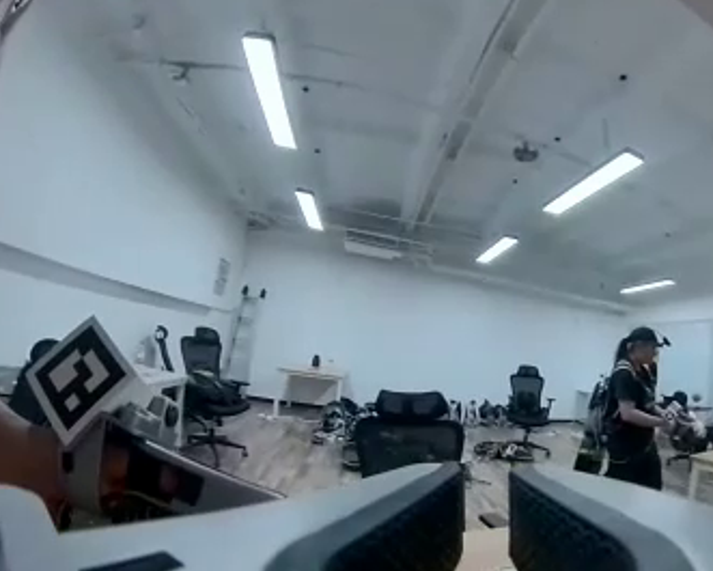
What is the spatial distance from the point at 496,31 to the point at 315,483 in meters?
3.737

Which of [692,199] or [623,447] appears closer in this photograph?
[623,447]

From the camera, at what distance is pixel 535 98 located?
2.352 meters

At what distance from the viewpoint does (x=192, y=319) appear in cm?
489.1

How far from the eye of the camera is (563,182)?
335.1cm

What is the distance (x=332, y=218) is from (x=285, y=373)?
8.646 feet

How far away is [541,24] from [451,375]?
4.924 metres

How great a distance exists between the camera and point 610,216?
3.673 m

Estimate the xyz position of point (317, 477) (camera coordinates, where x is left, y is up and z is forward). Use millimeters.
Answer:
(448, -1708, 2815)

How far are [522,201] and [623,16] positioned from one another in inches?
114.03

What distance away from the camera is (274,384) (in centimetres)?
556.0

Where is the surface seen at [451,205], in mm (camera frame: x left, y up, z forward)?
(-1368, 1230, 4738)

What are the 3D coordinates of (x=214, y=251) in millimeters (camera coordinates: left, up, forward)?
(2198, 527, 5238)

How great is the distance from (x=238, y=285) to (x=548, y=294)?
5623 mm

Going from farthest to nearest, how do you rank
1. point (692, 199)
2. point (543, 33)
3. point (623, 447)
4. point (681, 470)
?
point (692, 199) → point (681, 470) → point (543, 33) → point (623, 447)

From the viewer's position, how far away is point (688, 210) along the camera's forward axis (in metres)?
2.785

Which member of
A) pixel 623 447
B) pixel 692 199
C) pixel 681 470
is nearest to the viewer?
pixel 623 447

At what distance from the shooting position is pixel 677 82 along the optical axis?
4.930ft

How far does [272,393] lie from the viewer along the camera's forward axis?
552.8 centimetres

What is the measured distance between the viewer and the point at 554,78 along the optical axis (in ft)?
6.807

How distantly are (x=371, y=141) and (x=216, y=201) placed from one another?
274.4 cm

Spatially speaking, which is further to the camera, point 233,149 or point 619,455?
point 233,149

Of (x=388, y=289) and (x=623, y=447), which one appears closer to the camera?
(x=623, y=447)
